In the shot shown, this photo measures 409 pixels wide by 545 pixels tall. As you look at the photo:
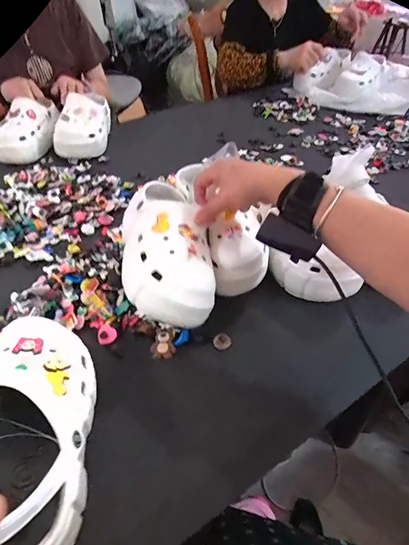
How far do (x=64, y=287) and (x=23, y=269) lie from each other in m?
0.127

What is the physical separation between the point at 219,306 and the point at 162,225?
14.5cm

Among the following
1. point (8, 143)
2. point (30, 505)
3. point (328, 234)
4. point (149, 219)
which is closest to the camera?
point (30, 505)

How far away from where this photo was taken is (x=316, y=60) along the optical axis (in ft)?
3.548

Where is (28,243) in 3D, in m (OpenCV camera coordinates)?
(-0.317, -0.051, 0.635)

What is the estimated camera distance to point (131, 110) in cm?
233.4

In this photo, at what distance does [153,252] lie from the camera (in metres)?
0.438

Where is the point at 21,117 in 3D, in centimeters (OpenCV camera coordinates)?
(-43.0, -36.2, 84.1)

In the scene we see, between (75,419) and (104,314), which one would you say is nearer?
(75,419)

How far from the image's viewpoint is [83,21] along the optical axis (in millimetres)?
1043

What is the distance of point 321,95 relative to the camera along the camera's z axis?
115.0cm

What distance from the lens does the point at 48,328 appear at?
1.333 feet

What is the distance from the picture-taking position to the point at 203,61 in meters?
1.502

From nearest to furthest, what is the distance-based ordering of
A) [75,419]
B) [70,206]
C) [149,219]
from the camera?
1. [75,419]
2. [149,219]
3. [70,206]

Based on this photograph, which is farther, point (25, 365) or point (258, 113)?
point (258, 113)

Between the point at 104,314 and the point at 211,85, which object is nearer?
the point at 104,314

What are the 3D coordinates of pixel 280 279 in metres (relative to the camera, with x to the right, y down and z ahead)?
(0.120, 0.011, 0.540)

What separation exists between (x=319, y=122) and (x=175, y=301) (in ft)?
2.875

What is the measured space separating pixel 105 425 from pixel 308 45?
113.9 cm

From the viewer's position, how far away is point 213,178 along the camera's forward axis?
457 mm

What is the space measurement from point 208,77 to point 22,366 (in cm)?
154.6

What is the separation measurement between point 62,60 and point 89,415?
1066 millimetres

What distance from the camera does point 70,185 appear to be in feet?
2.474
